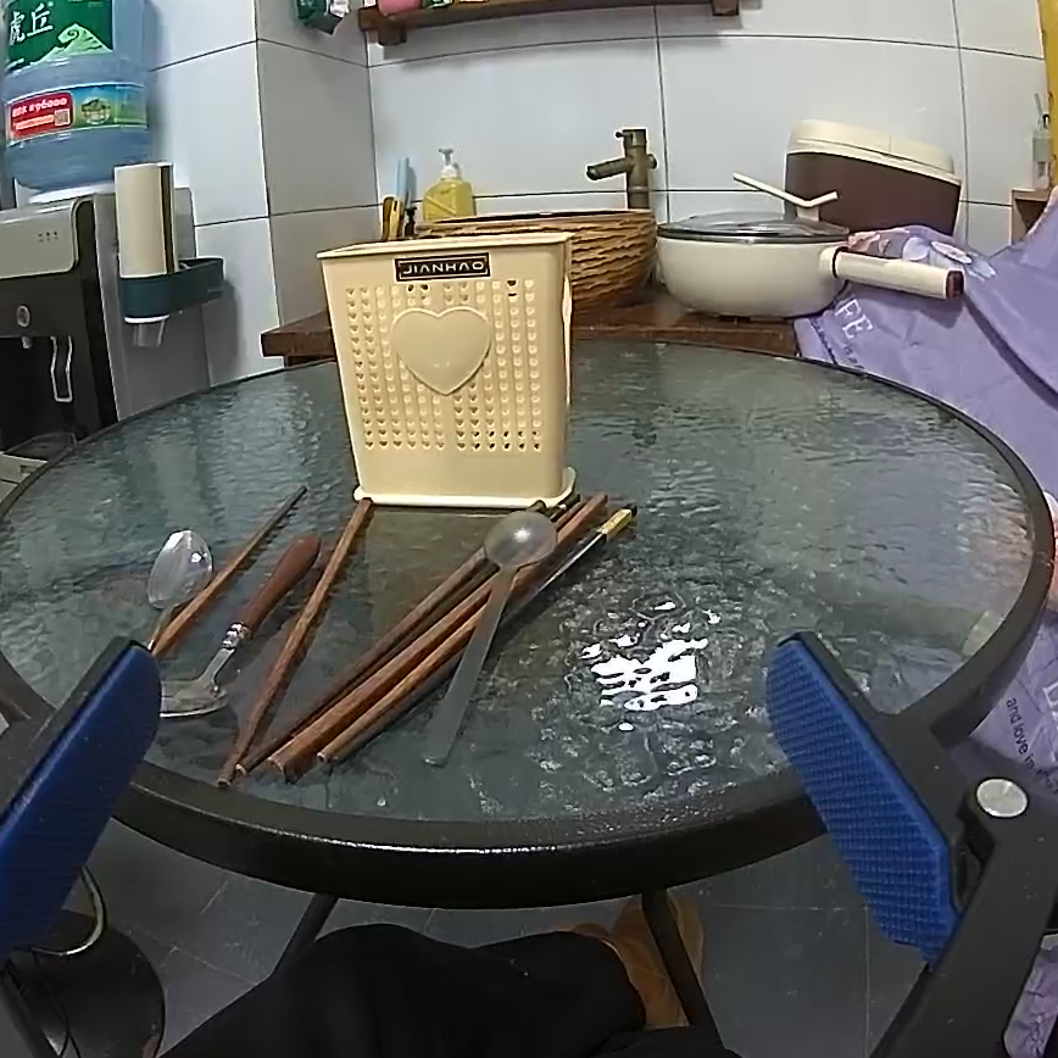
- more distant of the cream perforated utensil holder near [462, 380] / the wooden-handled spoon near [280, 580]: the cream perforated utensil holder
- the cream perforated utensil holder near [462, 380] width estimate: 13.2 cm
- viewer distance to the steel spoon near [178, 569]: 35.5 cm
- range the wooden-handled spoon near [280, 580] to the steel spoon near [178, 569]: 5.4 cm
